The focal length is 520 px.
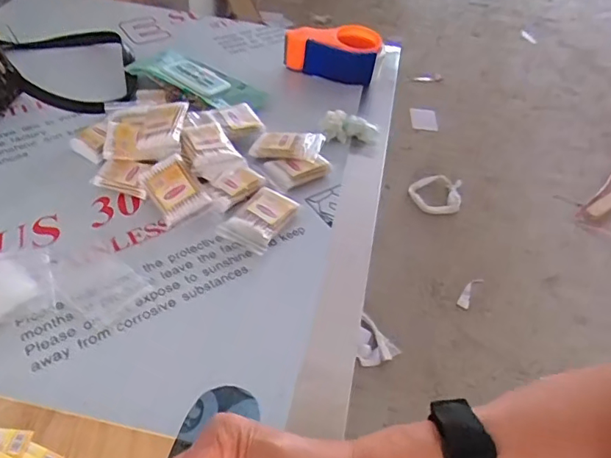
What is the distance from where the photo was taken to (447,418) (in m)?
0.291

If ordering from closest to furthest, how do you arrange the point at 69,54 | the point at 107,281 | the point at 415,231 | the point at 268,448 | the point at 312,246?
1. the point at 268,448
2. the point at 107,281
3. the point at 312,246
4. the point at 69,54
5. the point at 415,231

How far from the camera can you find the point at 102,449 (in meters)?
0.379

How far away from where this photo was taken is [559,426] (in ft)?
0.929

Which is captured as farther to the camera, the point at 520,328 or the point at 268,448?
the point at 520,328

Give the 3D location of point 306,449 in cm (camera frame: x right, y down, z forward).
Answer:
(0.1, 12.1, 28.7)

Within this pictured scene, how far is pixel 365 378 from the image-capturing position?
3.301ft

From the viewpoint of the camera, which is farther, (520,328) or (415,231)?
(415,231)

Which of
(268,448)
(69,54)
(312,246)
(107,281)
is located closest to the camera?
(268,448)

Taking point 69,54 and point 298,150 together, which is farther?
point 69,54

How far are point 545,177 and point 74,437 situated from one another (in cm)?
136.0

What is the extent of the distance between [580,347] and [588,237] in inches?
13.25

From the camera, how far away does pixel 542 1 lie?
2.378 metres

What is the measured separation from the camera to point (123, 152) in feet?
2.135

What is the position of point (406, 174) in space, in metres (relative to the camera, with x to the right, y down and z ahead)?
(0.289, -0.156, 1.498)

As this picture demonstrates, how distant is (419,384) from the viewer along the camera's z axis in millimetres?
1014

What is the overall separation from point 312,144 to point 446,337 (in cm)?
60.8

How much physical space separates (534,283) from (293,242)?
2.634 ft

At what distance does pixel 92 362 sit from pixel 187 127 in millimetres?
319

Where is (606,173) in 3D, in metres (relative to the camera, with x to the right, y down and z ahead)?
(0.866, -0.159, 1.507)

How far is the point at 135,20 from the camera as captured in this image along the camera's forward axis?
3.098 ft

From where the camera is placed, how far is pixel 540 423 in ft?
0.939

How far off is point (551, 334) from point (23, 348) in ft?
3.300
